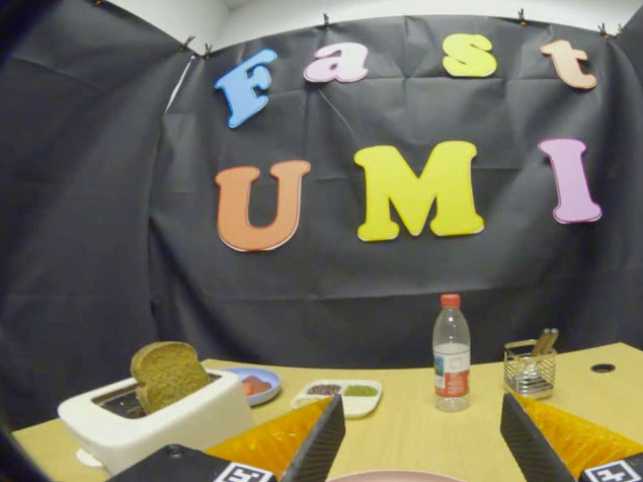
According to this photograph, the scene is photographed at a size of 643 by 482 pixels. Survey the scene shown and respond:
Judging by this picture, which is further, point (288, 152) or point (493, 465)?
point (288, 152)

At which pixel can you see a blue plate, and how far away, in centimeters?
[258, 385], 60.9 centimeters

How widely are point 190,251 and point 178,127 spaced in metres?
0.546

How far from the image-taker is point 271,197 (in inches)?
39.16

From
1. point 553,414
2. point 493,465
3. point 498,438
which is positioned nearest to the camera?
point 553,414

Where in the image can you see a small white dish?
[346,395]

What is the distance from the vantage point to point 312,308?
2.967 ft

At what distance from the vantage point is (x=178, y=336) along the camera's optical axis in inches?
38.35

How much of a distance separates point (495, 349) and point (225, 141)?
1.159 m

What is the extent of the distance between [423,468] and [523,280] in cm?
66.9

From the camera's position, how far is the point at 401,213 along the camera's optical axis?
0.888 meters

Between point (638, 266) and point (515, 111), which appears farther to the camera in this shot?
point (515, 111)

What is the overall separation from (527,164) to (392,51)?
67.2 centimetres

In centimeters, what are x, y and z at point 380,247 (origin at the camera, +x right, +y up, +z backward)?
(16.1, -2.1, -88.8)

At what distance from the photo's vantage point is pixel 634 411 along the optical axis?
0.765 ft

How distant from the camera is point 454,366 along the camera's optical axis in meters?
0.441

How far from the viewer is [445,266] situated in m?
0.829

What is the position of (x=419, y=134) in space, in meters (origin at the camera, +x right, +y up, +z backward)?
(0.274, 0.372, -0.901)

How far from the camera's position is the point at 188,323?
3.210ft
